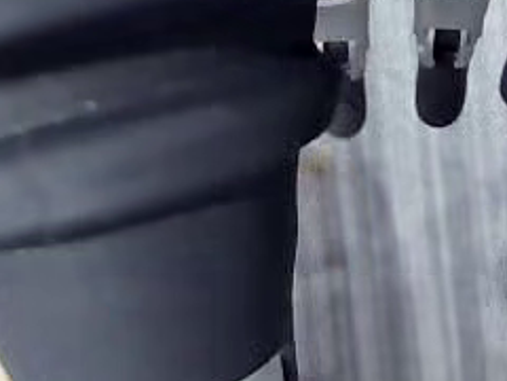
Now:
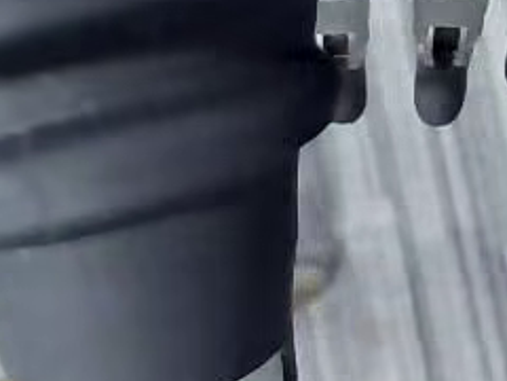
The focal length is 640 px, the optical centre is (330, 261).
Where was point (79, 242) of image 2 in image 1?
on the gripper
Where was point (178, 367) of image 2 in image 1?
on the gripper
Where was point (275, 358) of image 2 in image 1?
on the gripper
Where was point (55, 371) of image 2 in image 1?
on the gripper
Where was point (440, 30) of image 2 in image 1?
on the gripper
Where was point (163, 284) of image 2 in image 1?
on the gripper
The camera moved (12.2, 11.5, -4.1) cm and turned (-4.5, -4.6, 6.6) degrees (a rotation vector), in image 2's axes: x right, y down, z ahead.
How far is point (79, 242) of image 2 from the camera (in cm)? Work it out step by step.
Match in image 1: it moves with the camera, so can't triangulate
Depth by eye ≈ 5.5 cm
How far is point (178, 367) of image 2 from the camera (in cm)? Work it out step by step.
Match in image 1: it moves with the camera, so can't triangulate
Depth by eye ≈ 6.1 cm
